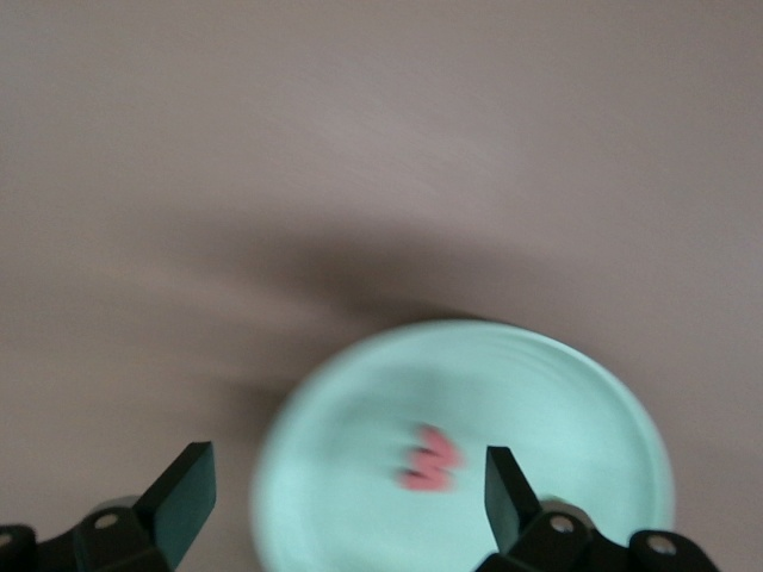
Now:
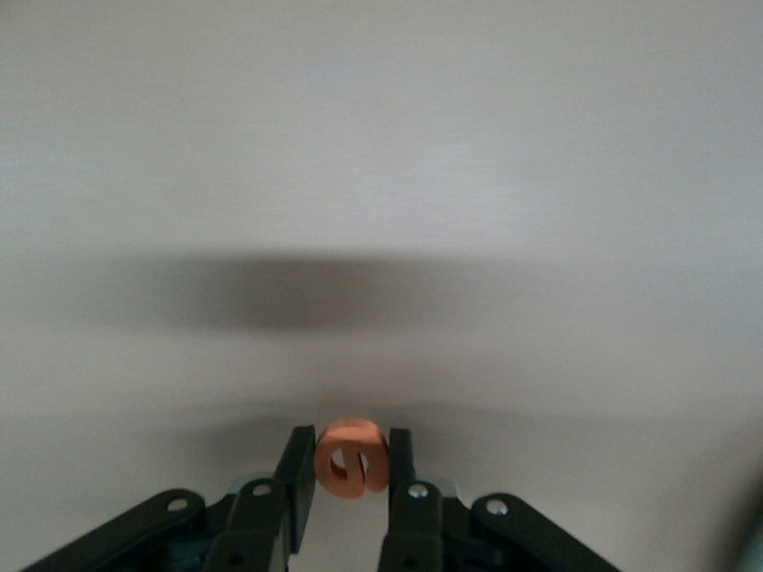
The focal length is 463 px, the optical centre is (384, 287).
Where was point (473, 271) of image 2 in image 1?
[133, 117]
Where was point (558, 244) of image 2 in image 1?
[206, 112]
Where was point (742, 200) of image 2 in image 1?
[368, 112]
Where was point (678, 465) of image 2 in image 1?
[280, 326]
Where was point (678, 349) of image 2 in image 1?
[295, 228]
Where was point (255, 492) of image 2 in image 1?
on the gripper
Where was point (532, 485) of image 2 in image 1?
[159, 311]
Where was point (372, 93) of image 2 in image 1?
out of view
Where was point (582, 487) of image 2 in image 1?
[199, 324]
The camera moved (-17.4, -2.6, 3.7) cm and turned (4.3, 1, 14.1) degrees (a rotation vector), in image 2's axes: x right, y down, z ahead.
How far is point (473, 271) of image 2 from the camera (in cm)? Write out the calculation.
Match in image 1: (133, 117)
Lens distortion: small
Without the rotation = (133, 117) rotated by (-4.3, -1, -14.1) degrees = (98, 219)
Shift in x = 98 - 473 = -375 px
Pixels from centre = 98 - 384 = -286 px
Depth = (focal length * move right - pixels from centre * move ahead) / shift = (463 * (-17.4) - (-286) * 3.7) / (-375) = (-8056.2 - (-1058.2)) / (-375) = -6998 / (-375) = 18.7 cm
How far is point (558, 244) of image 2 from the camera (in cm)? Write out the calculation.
Match in image 1: (206, 112)
Lens distortion: small
Without the rotation = (206, 112) rotated by (-4.3, -1, -14.1) degrees = (168, 198)
Shift in x = 168 - 558 = -390 px
Pixels from centre = 168 - 384 = -216 px
Depth = (focal length * move right - pixels from centre * move ahead) / shift = (463 * (-17.4) - (-216) * 3.7) / (-390) = (-8056.2 - (-799.2)) / (-390) = -7257 / (-390) = 18.6 cm
